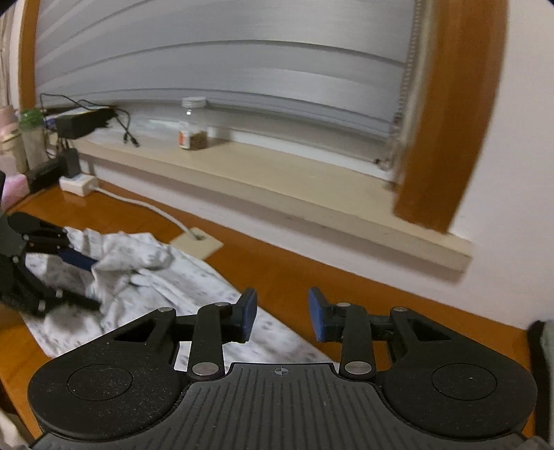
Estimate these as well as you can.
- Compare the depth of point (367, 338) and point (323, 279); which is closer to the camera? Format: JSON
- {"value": "point (367, 338)"}
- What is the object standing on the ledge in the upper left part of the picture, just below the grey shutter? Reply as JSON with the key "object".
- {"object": "jar"}
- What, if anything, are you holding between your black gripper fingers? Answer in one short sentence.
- I'm not holding anything between my gripper fingers.
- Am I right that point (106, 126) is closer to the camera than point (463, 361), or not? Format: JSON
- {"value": false}
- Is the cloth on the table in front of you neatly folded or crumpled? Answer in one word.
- Crumpled
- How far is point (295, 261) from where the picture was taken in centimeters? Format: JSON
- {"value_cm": 37.5}
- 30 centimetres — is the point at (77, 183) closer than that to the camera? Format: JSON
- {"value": false}
